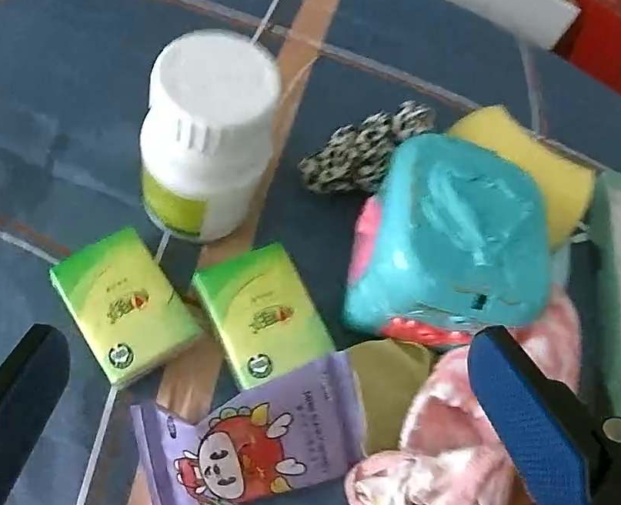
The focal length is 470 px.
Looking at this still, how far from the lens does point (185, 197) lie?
0.630 feet

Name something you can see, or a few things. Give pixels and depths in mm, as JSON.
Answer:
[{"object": "pink scrunchie", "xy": [430, 482], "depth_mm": 166}, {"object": "white bottle", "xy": [208, 135], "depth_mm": 161}]

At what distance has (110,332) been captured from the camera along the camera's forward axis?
188 mm

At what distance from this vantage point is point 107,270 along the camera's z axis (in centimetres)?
19.8

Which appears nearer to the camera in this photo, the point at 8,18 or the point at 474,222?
the point at 474,222

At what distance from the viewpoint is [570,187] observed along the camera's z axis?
0.25 meters

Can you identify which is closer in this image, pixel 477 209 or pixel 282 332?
pixel 477 209

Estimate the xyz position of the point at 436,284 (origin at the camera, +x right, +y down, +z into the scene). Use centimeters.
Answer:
(4.7, 1.2, 17.1)

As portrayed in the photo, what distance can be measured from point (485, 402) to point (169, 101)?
13.6cm

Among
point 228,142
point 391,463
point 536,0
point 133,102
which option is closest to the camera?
point 228,142

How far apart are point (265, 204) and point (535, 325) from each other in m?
0.15

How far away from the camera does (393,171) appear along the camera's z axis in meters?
0.20

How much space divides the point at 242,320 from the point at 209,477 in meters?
0.07

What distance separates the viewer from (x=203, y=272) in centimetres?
21.4

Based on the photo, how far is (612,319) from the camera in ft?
0.88

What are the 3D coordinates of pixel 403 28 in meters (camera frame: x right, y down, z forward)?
(0.082, -0.185, 0.361)

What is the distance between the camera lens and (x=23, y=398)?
0.08 meters

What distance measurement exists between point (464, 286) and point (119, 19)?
0.28 m
